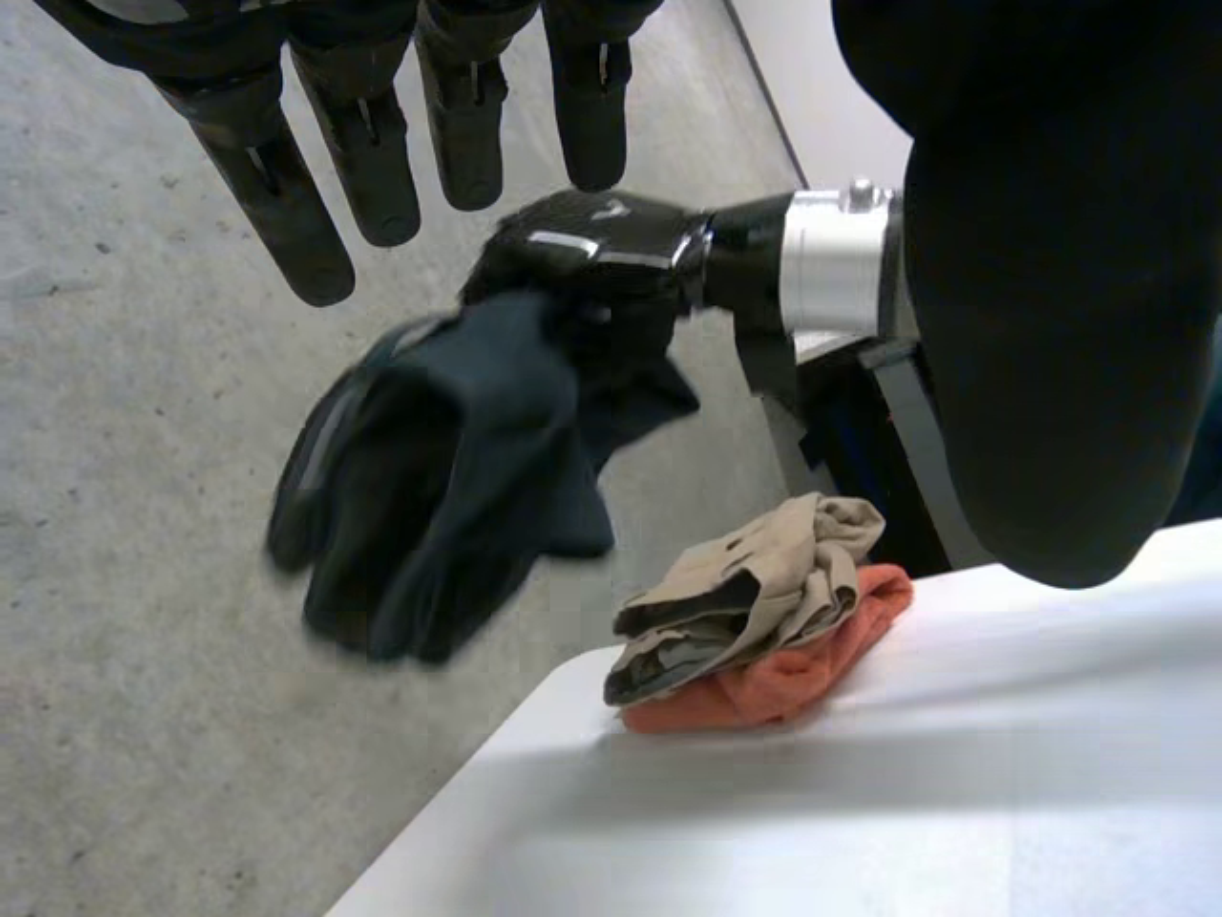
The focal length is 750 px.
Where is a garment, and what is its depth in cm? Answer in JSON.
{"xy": [766, 587], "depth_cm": 53.2}
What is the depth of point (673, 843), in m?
0.51
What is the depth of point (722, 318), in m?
1.69
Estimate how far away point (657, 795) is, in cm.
56.6
